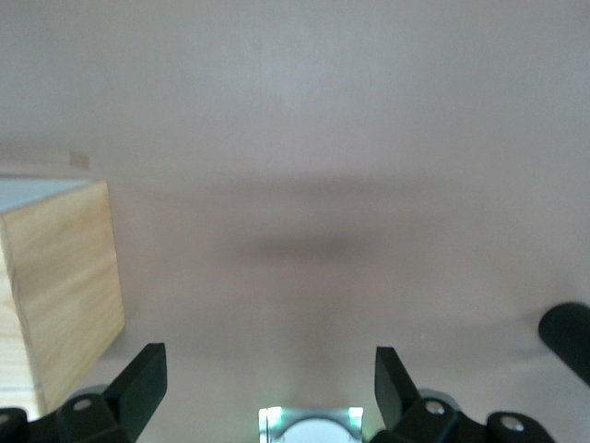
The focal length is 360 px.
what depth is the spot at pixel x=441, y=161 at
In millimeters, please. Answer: Approximately 537 mm
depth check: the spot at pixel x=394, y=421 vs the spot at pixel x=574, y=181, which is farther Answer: The spot at pixel x=574, y=181
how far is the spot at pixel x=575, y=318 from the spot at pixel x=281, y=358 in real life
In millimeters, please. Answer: Approximately 484 mm
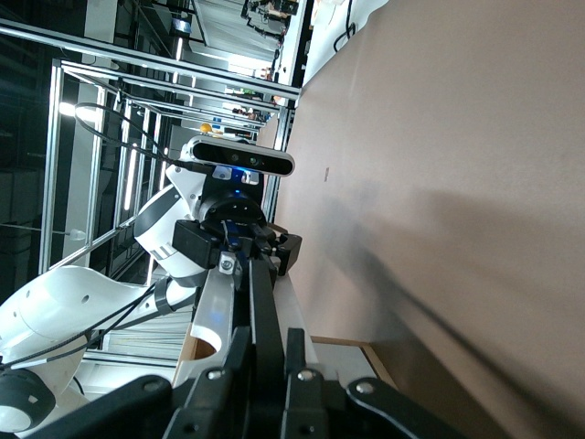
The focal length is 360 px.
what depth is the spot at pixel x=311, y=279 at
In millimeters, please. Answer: Approximately 729 mm
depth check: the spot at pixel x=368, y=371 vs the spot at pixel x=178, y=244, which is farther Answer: The spot at pixel x=368, y=371
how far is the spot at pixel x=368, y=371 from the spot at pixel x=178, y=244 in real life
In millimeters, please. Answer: Approximately 232 mm
